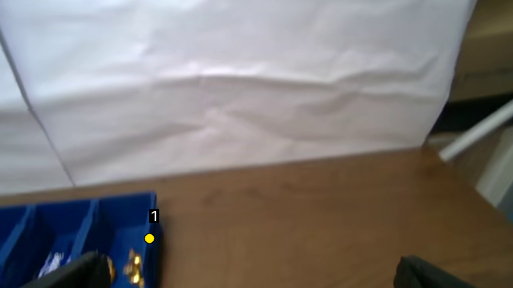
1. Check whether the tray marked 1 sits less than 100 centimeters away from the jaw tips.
Yes
